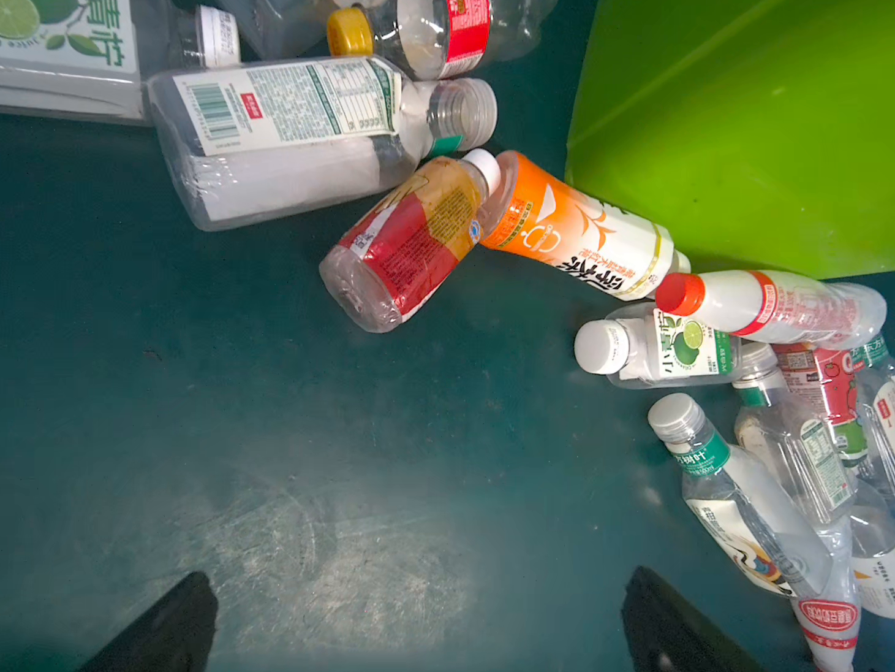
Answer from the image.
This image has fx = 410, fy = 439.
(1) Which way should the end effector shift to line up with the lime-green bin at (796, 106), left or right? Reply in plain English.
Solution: Right.
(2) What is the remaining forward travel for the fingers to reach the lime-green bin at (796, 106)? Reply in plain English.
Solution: I'd say 184 millimetres.
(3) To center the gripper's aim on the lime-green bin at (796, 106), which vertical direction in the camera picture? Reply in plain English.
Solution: In the picture, up.
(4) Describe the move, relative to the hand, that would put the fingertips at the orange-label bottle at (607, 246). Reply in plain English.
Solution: It's 137 millimetres to the right, 17 millimetres up and 225 millimetres forward.
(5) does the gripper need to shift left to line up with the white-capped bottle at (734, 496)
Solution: no
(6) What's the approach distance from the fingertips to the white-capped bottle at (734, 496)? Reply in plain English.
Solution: About 194 millimetres along the axis.
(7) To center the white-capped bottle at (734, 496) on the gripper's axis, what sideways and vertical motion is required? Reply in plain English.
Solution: The in-plane displacement from the gripper axis to the white-capped bottle at (734, 496) amounts to 271 millimetres to the right and 173 millimetres down.
